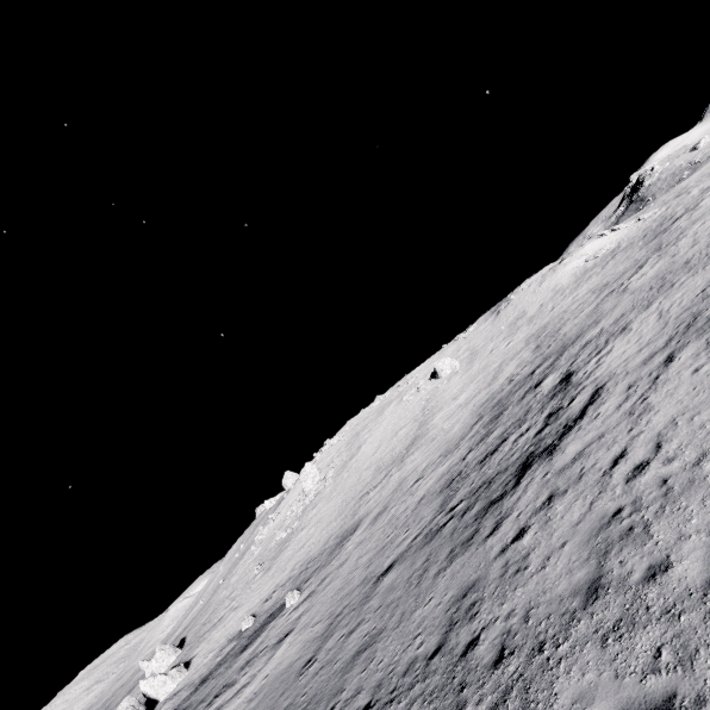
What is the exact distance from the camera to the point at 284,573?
3380 centimetres

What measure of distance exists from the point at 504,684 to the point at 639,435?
22.5 ft

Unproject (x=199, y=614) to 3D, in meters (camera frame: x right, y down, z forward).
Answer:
(-21.36, 35.81, 52.67)

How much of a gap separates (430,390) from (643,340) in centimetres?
3418

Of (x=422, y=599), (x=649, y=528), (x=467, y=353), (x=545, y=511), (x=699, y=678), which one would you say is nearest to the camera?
(x=699, y=678)

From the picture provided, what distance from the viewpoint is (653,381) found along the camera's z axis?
38.7 ft

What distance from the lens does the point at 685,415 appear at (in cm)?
908

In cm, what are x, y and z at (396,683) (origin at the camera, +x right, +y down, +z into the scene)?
(99, 780, 902)

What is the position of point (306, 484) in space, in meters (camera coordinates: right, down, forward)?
(-6.64, 18.07, 53.05)

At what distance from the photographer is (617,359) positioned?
52.2 feet

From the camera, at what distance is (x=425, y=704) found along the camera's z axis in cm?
766

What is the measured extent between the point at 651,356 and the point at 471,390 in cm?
2400

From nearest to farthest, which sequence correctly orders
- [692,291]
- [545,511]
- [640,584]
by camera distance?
1. [640,584]
2. [545,511]
3. [692,291]

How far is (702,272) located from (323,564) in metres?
27.6

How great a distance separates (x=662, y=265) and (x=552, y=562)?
24.0 metres

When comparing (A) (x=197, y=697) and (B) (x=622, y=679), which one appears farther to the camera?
(A) (x=197, y=697)

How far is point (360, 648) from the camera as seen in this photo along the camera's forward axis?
39.2 feet

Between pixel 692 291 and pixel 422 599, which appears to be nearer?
pixel 422 599

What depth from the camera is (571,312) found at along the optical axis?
32676mm

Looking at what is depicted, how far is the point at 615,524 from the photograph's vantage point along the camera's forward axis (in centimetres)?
778

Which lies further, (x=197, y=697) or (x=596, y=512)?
(x=197, y=697)

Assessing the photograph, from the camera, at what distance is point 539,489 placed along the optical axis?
11653 mm

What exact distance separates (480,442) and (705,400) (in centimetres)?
1331
